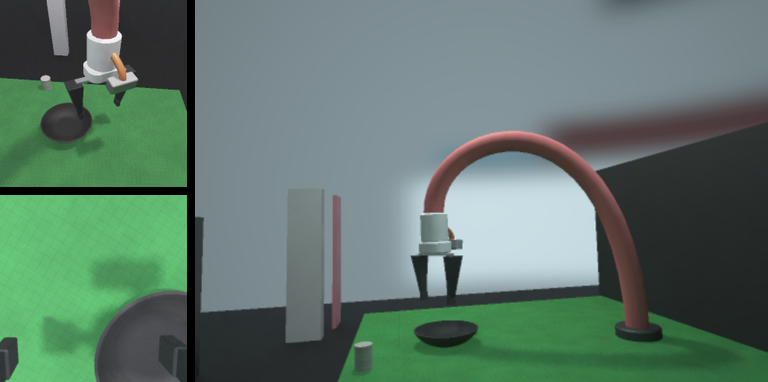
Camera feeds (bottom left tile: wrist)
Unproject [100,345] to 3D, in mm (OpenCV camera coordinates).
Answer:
(6, 50, 160)

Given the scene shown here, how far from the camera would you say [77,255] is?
17.3cm

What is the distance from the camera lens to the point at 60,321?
179 millimetres

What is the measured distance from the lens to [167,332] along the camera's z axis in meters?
0.19

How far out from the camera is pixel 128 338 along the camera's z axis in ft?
0.62

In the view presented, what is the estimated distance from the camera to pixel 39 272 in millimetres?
170

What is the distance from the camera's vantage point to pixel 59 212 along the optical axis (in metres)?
0.17

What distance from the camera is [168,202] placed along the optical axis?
178 mm

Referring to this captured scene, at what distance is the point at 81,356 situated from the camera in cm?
18.8

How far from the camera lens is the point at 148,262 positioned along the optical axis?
18.4 cm
